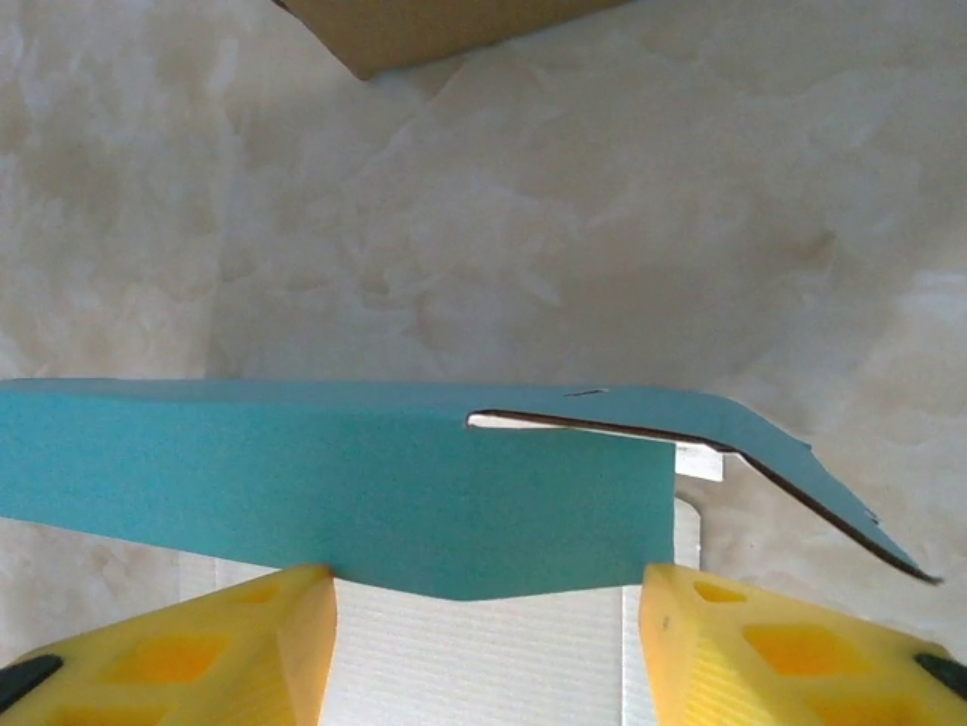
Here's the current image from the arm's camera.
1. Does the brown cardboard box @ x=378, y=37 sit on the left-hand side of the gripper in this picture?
yep
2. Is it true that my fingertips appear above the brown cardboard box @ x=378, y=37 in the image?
nope
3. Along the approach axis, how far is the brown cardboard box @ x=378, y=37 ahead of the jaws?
roughly 16 cm
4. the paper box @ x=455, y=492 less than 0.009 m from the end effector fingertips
nope
